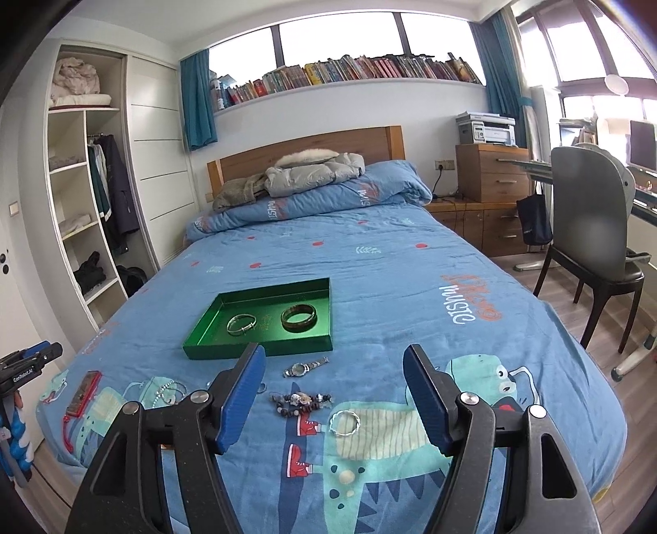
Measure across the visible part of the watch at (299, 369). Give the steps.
Actual size ≈ 6.4 cm
Edge pixels: (282, 373), (321, 365)
Size in pixels = sqrt((321 - 282)^2 + (373 - 365)^2) = 40 px
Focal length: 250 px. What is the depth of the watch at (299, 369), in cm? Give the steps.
Distance from the camera = focal length * actual size / size in pixels = 250 * 6.4 / 40 = 40.0 cm
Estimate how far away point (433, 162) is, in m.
1.750
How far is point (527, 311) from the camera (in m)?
0.408
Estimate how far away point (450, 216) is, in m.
1.539
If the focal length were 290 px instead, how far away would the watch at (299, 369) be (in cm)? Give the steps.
Distance from the camera = focal length * actual size / size in pixels = 290 * 6.4 / 40 = 46.4 cm
